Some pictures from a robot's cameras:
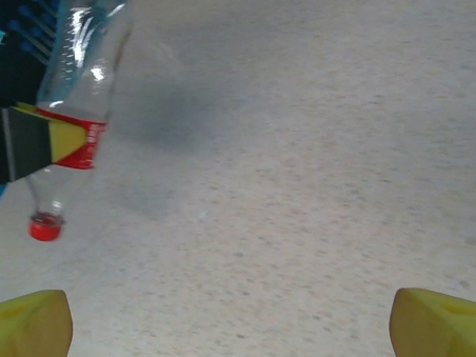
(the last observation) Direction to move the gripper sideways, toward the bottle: left.
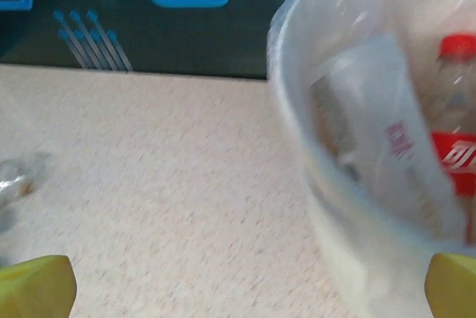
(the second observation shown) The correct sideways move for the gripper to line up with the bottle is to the right.
